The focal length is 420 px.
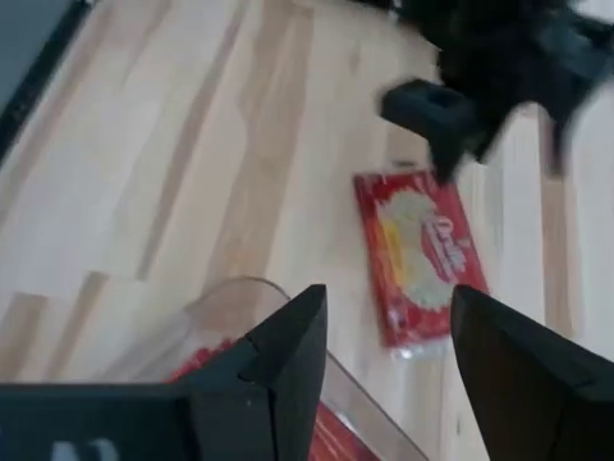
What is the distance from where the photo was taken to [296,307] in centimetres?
9.0

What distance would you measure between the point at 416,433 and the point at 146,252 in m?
0.260

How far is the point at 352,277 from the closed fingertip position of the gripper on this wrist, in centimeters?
25.4

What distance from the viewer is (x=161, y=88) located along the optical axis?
0.404 metres

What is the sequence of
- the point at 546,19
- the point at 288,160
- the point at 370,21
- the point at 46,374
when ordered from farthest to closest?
1. the point at 370,21
2. the point at 288,160
3. the point at 46,374
4. the point at 546,19

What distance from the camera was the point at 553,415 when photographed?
2.29 inches

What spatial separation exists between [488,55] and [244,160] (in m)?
0.220

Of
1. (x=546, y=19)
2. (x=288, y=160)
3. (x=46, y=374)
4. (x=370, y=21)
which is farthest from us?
(x=370, y=21)

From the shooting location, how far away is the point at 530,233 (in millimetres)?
398

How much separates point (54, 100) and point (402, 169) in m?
0.320

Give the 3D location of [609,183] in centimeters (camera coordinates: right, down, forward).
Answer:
(34.2, -5.3, 43.4)

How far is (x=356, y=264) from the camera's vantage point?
365 millimetres

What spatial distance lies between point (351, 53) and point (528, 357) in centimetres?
44.0

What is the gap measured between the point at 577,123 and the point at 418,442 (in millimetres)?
400

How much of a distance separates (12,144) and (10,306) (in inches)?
5.42

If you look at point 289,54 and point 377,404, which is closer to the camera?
point 377,404

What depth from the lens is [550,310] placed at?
0.371 metres

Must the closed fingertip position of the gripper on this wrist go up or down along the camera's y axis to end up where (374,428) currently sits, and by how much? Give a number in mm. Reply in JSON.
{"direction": "down", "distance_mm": 136}

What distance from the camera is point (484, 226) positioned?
1.295 feet

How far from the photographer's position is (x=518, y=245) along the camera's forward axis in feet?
1.284

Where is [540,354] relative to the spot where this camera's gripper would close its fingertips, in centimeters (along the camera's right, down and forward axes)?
(1.6, 0.1, -4.3)

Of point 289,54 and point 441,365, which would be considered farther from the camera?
point 289,54

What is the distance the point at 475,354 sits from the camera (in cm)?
8.6

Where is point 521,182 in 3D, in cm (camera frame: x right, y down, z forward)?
(22.7, -5.1, 41.9)

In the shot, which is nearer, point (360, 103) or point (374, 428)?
point (374, 428)

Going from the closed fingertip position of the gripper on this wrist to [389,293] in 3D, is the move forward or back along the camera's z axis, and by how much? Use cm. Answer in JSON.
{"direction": "forward", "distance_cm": 25.1}

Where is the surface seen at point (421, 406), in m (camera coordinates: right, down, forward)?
(0.093, 0.143, 0.329)
